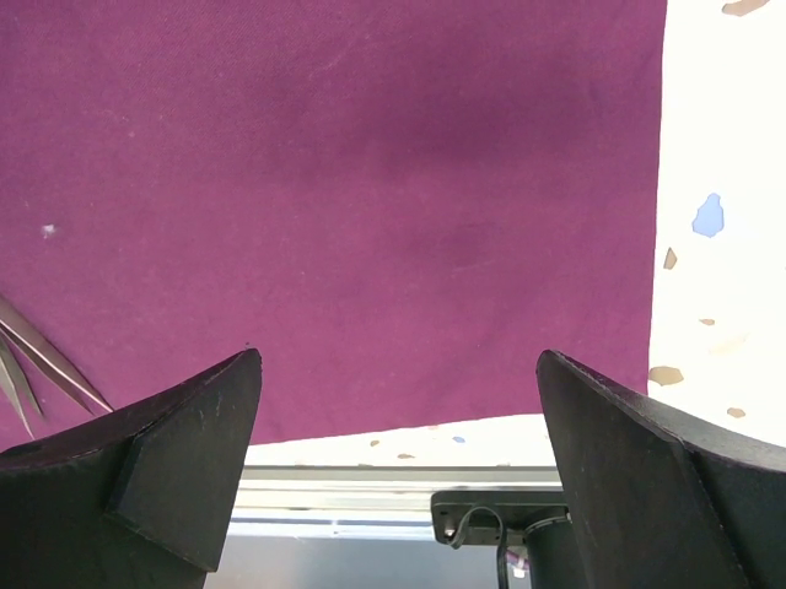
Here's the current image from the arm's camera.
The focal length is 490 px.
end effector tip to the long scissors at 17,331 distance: 24.0cm
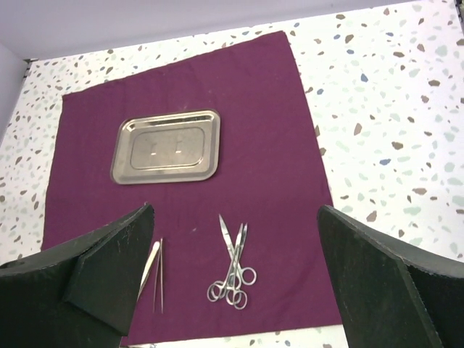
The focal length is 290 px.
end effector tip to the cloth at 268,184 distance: 38.9cm
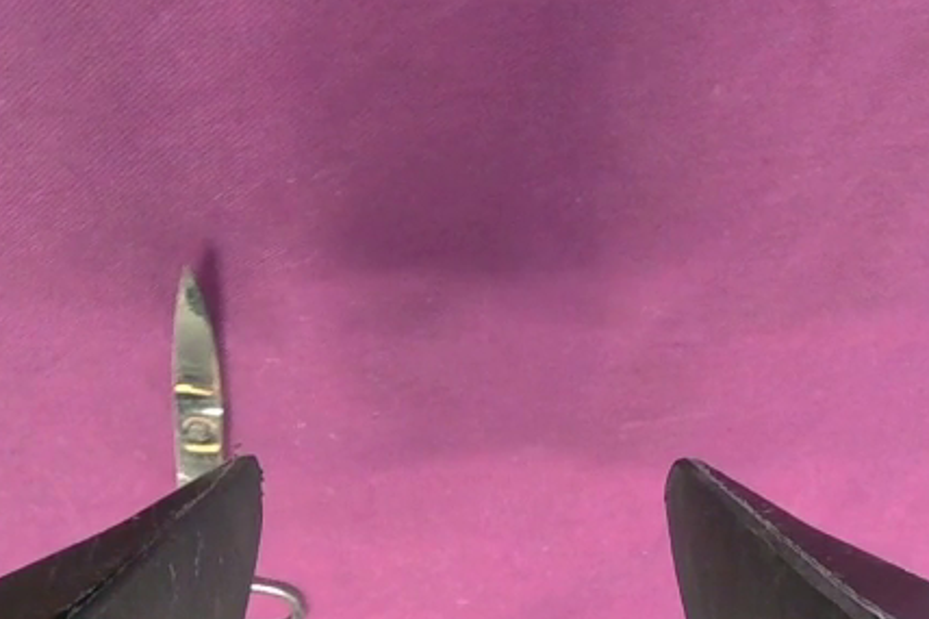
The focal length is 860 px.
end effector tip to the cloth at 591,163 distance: 5.8cm
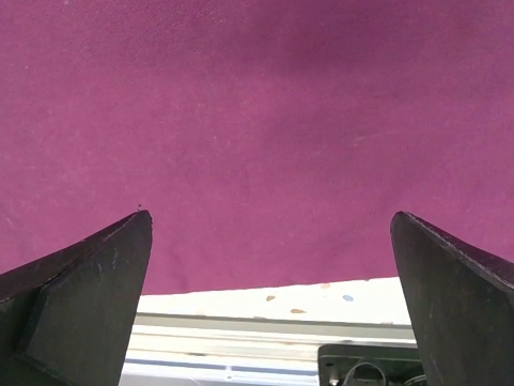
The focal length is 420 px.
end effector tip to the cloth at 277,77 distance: 7.0cm
